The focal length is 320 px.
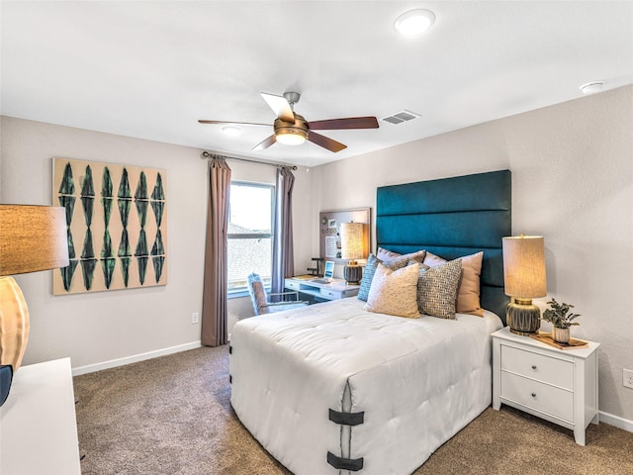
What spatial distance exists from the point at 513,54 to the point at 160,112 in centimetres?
265

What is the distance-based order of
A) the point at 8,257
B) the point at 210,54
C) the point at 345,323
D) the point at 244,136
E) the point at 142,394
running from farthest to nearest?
the point at 244,136, the point at 142,394, the point at 345,323, the point at 210,54, the point at 8,257

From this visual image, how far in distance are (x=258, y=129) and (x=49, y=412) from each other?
2.67 meters

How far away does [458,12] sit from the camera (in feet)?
4.96

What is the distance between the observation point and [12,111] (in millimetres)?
2729

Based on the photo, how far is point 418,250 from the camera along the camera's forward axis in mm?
3398

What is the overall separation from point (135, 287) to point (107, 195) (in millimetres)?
1007

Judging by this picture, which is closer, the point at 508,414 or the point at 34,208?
the point at 34,208

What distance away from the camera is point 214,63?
1989 mm

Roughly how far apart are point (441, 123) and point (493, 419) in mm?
2507

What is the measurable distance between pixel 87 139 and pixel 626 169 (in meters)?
4.59

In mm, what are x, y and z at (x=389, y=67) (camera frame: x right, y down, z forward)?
(459, -1070, 2031)

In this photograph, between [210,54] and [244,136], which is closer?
[210,54]

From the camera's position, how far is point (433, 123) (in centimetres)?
302

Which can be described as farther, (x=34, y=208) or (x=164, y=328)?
(x=164, y=328)

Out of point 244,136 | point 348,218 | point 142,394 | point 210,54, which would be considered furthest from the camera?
point 348,218

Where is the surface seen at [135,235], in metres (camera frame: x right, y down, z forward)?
(-1.95, -0.03, 3.48)

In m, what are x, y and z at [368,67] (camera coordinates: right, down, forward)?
(0.33, -1.07, 2.03)

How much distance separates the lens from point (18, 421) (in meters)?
1.13

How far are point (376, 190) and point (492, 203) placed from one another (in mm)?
1436

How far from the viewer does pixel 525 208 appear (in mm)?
2727

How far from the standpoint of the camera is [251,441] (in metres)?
2.15

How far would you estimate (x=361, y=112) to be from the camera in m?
2.77
